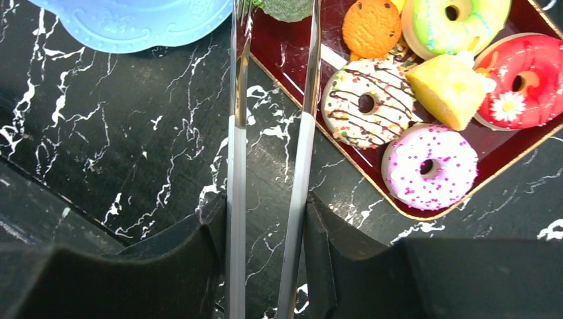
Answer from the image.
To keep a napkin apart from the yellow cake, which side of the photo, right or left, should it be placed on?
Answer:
Left
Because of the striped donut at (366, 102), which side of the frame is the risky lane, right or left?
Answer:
Right
